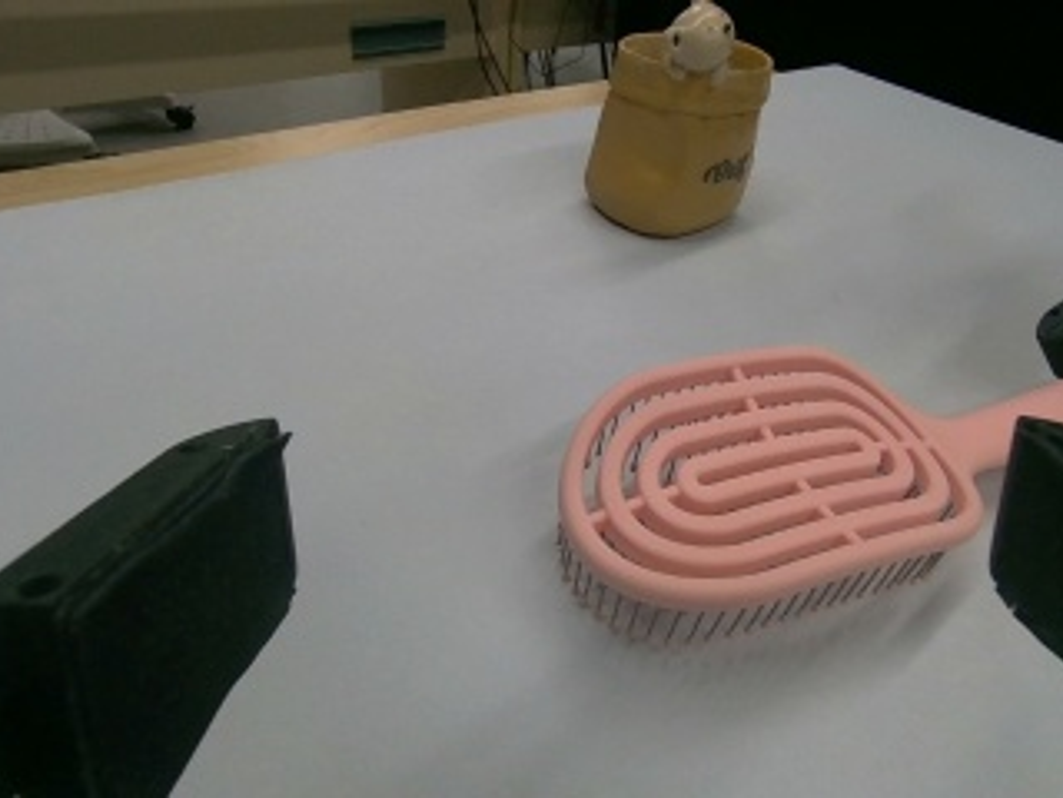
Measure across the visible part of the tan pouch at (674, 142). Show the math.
Real size ≈ 7.3 cm
Opposite edges: (652, 235), (692, 73)
Apparent size = √((692 − 652)² + (235 − 73)²) = 167 px
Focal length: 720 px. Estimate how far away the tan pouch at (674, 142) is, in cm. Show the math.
Distance from the camera = focal length × real size ÷ apparent size = 720 × 7.3 ÷ 167 = 31.5 cm
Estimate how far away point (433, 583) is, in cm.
18.9
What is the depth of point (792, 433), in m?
0.203
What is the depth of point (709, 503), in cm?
18.0
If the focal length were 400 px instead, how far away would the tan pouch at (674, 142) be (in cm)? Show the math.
Distance from the camera = focal length × real size ÷ apparent size = 400 × 7.3 ÷ 167 = 17.5 cm
